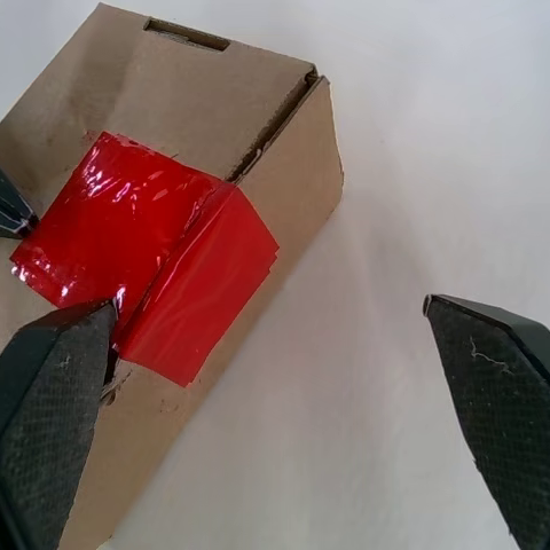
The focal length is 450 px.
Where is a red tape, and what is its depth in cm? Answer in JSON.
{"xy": [144, 232], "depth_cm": 11.4}
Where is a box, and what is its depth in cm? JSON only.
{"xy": [240, 111], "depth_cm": 12.1}
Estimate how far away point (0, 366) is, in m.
0.066
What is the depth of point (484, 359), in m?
0.079
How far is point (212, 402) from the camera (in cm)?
15.7
